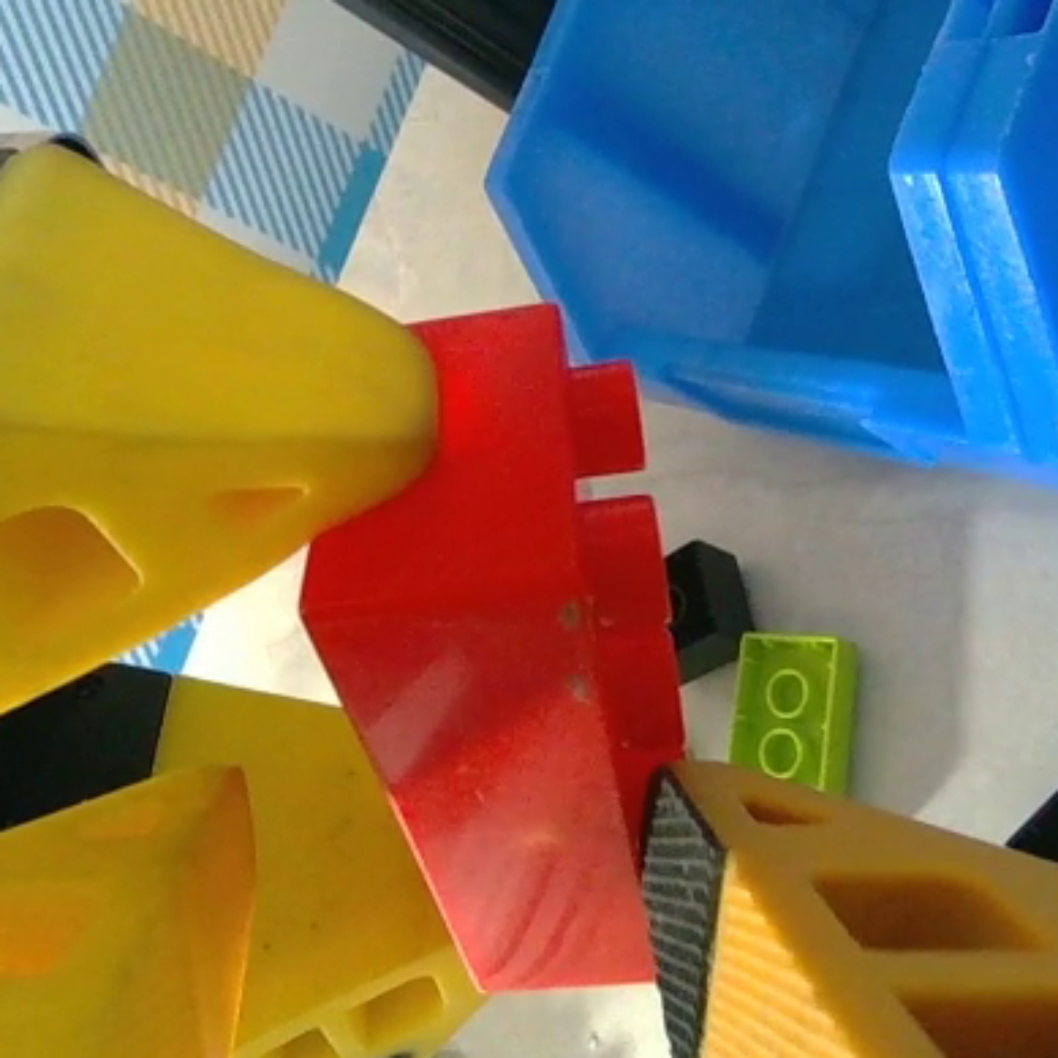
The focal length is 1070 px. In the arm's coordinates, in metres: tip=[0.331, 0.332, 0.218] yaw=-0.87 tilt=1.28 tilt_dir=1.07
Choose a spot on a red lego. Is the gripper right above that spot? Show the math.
Red lego: at (485, 616)
Going straight down, the gripper lands at: (450, 820)
Error right in the picture ≈ 0.026 m
Error up in the picture ≈ 0.004 m
Picture right, in the arm's axes = (cos(yaw), sin(yaw)) = (cos(-0.87), sin(-0.87)) = (0.645, -0.764)
Picture up, in the arm's axes = (-sin(yaw), cos(yaw)) = (0.764, 0.645)
Move = error right × picture right + error up × picture up = 0.026 × (0.645, -0.764) + 0.004 × (0.764, 0.645) = (0.020, -0.017) m
Target = tip + move = (0.331, 0.332) + (0.020, -0.017) = (0.351, 0.315) m
Distance to move = √(0.020² + (-0.017)²) = 0.026 m
Lined up (within 0.02 m)? 0.026 ≥ 0.02, so no
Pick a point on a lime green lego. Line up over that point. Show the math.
Lime green lego: at (792, 732)
Going straight down, the gripper lands at: (450, 820)
Error right in the picture ≈ -0.082 m (as if seen from straight overhead; perspective puts the point's pixel right of the landing spot)
Error up in the picture ≈ 0.075 m
Picture right, in the arm's axes = (cos(yaw), sin(yaw)) = (cos(-0.87), sin(-0.87)) = (0.645, -0.764)
Picture up, in the arm's axes = (-sin(yaw), cos(yaw)) = (0.764, 0.645)
Move = error right × picture right + error up × picture up = -0.082 × (0.645, -0.764) + 0.075 × (0.764, 0.645) = (0.004, 0.111) m
Target = tip + move = (0.331, 0.332) + (0.004, 0.111) = (0.335, 0.443) m
Distance to move = √(0.004² + 0.111²) = 0.111 m
Lined up before moving (within 0.02 m)? 0.111 ≥ 0.02, so no
